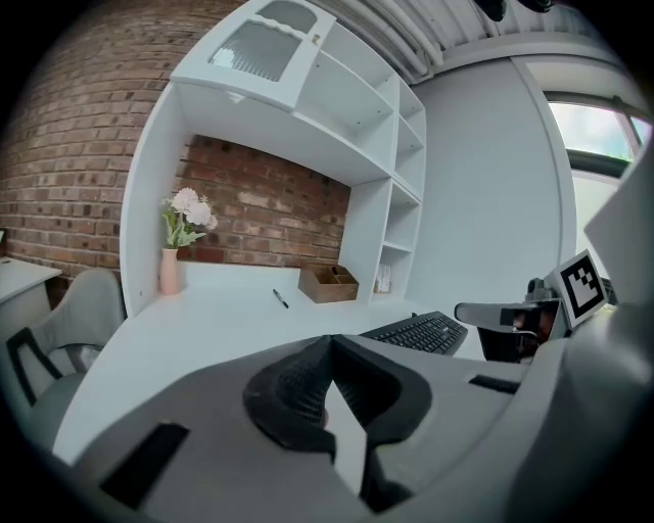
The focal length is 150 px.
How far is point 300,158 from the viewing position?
510 millimetres

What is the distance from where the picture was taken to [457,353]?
0.314m

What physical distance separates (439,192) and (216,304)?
1.300 meters

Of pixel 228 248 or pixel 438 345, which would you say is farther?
pixel 228 248

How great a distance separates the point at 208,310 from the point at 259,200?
44.0 cm

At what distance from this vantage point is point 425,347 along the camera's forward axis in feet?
0.937

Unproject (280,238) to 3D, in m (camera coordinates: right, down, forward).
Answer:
(-0.207, -0.095, 0.650)

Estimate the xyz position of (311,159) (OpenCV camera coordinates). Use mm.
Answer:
(-63, -371, 509)

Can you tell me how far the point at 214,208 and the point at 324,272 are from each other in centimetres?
49.2

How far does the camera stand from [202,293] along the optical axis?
15.44 inches

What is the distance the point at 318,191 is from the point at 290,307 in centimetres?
54.2

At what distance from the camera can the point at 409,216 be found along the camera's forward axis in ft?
2.381

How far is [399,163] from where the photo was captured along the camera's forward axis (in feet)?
2.508

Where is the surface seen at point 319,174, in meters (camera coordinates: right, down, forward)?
(-0.042, -0.414, 0.683)

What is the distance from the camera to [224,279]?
475 millimetres

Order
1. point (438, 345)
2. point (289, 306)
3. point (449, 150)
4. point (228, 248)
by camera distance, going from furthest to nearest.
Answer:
1. point (449, 150)
2. point (228, 248)
3. point (289, 306)
4. point (438, 345)

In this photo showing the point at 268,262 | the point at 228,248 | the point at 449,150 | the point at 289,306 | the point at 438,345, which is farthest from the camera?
the point at 449,150

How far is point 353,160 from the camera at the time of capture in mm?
473

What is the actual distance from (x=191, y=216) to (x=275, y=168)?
40.1 cm

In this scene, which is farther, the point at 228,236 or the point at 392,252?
the point at 392,252

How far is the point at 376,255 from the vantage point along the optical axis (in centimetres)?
56.4

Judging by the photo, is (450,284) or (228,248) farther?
(450,284)

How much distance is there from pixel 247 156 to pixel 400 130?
0.706 meters
